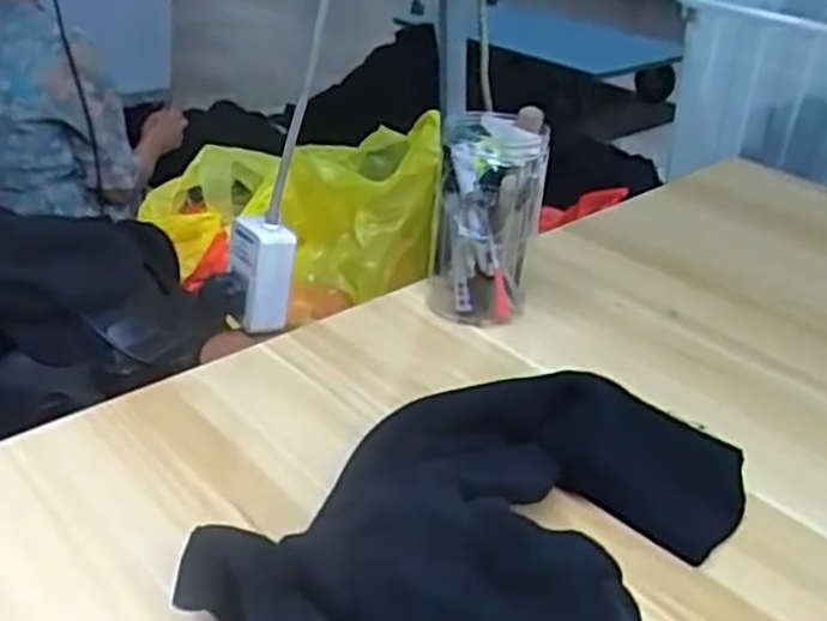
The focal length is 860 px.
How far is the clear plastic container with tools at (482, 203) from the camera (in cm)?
68.6
